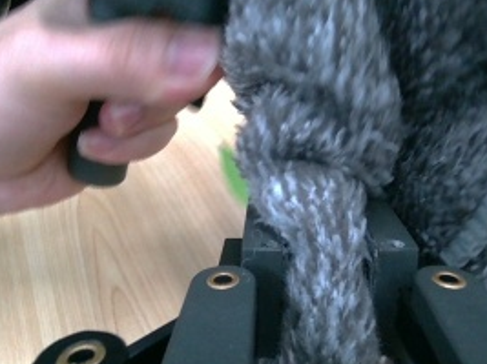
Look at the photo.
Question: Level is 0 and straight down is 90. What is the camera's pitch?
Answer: 49 degrees.

